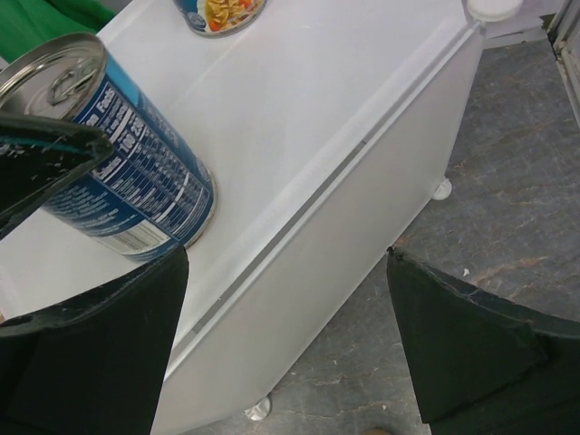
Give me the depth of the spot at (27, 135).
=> Around 12.9 cm.
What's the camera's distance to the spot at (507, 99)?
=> The camera is 55.3 cm from the spot at (507, 99).
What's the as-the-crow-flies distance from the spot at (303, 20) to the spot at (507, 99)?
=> Straight line: 42.0 cm.
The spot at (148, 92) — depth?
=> I'd say 31.1 cm.
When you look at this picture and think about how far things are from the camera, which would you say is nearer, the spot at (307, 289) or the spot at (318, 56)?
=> Going with the spot at (318, 56).
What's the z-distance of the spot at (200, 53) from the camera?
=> 31.5 cm, roughly.
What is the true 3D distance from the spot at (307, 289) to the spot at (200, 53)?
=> Approximately 23.3 cm.
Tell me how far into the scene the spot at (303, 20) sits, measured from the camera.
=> It's 29.6 cm away.
